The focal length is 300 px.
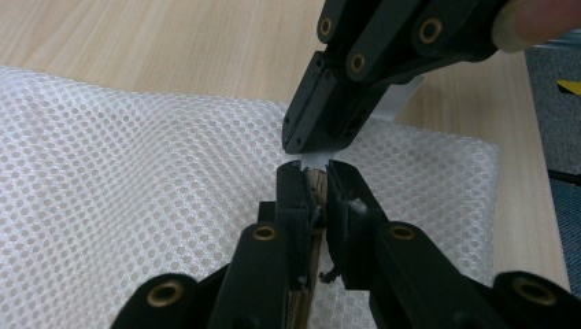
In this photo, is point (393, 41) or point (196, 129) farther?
point (196, 129)

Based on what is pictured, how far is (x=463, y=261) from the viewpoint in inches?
4.18

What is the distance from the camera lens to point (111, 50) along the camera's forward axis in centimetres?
15.7

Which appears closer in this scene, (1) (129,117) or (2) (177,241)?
(2) (177,241)

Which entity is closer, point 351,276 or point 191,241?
point 351,276

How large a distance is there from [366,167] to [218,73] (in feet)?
0.287

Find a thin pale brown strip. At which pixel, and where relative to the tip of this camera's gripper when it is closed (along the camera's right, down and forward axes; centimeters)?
(317,184), offset (-0.1, -0.1, -1.4)

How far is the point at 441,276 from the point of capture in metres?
0.054

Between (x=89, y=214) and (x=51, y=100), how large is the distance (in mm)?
61

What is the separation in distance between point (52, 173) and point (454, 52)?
155 mm

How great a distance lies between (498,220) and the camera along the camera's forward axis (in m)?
0.120

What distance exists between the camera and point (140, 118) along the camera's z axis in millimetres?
138

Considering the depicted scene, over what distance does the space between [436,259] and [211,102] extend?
11.3 cm

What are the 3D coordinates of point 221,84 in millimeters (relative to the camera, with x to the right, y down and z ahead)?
(-35, -40, 148)

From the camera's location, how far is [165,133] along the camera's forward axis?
133mm

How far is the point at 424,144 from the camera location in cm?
12.3

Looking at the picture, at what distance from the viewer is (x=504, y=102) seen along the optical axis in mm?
142

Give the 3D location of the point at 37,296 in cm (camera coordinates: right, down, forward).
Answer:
(-9.4, 4.9, 11.0)
